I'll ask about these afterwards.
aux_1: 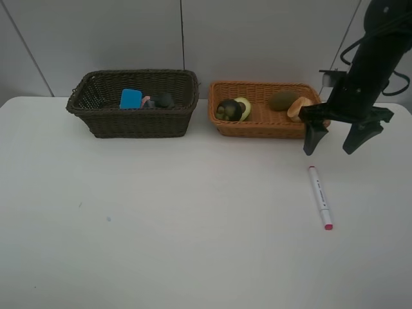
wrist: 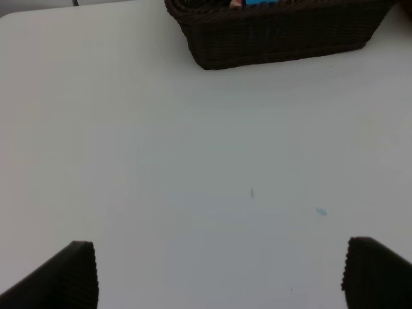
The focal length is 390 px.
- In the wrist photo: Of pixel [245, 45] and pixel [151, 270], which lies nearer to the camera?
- Pixel [151, 270].
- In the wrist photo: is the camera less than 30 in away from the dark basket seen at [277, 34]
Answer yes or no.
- Yes.
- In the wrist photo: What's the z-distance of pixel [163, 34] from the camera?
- Approx. 21.8 in.
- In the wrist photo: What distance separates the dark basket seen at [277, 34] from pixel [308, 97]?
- Approx. 3.2 in.
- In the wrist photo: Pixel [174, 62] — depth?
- Approx. 20.3 in.
